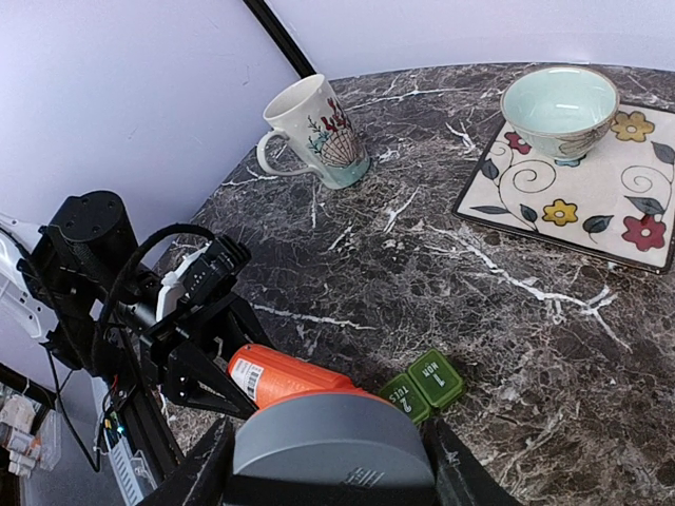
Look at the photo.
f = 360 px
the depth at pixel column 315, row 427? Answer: 6.8 centimeters
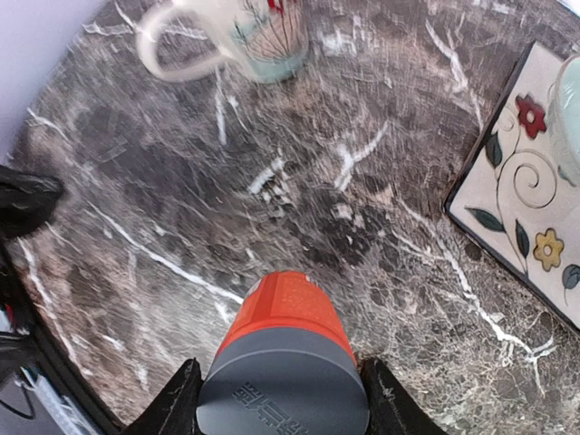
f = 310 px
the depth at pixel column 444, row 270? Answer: 21.6 centimeters
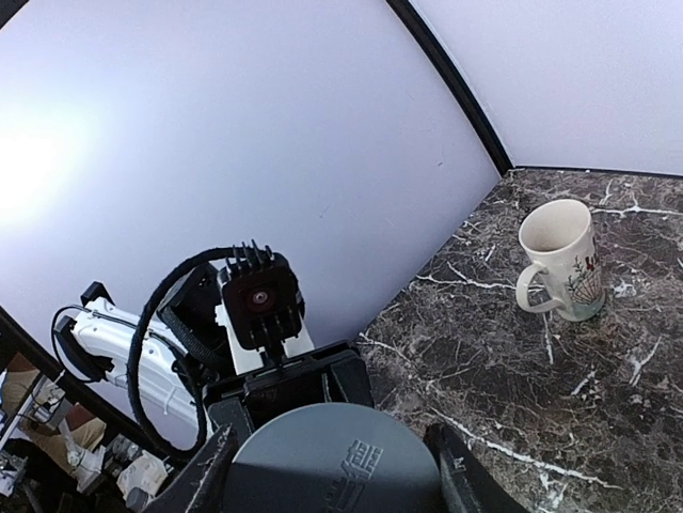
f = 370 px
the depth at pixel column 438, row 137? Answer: 75.4 centimeters
